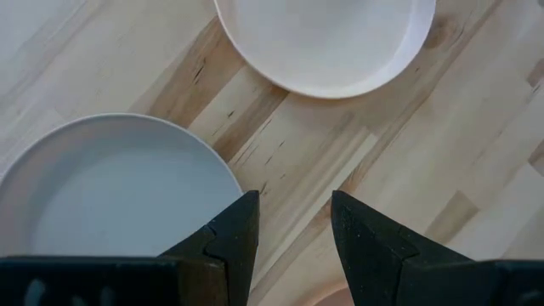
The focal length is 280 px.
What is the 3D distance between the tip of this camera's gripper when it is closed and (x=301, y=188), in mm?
135

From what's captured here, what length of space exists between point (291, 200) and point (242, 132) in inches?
2.88

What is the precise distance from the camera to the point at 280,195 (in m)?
0.241

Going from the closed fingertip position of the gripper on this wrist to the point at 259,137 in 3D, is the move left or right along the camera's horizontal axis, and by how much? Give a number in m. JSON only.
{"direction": "left", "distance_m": 0.022}

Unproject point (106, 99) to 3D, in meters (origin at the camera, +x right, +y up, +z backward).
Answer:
(-0.133, 0.045, -0.218)

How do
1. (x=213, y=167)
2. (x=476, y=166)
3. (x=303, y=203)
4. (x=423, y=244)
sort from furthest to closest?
(x=476, y=166)
(x=303, y=203)
(x=213, y=167)
(x=423, y=244)

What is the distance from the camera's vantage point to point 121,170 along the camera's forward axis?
0.720 feet

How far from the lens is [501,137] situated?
0.886 ft

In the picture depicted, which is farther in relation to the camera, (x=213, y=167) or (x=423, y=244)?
(x=213, y=167)

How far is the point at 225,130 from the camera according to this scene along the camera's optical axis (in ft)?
0.761

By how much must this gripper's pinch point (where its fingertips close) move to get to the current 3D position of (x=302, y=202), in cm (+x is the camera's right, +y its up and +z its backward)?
(1.5, -2.3, -13.4)

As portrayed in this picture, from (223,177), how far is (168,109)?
0.072 m

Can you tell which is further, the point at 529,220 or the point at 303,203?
the point at 529,220

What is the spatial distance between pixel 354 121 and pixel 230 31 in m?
0.130

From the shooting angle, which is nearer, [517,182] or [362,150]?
[362,150]

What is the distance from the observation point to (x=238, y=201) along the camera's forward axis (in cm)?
9.3

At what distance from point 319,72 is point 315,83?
10 millimetres

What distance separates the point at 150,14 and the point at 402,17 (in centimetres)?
21.7

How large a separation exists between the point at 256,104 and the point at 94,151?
0.133 meters

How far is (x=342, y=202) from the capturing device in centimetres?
9.2

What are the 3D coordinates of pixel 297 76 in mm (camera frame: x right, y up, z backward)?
(20, 67, -235)

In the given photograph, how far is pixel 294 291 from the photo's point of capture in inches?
9.69

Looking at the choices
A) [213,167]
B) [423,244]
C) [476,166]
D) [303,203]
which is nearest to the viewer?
[423,244]

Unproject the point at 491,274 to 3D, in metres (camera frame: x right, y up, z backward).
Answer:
(0.031, -0.017, -0.038)

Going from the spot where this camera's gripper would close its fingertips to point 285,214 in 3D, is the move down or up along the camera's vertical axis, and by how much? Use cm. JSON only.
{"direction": "down", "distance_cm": 3.3}

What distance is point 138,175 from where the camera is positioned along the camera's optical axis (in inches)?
8.72

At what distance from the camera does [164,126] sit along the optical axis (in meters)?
0.208
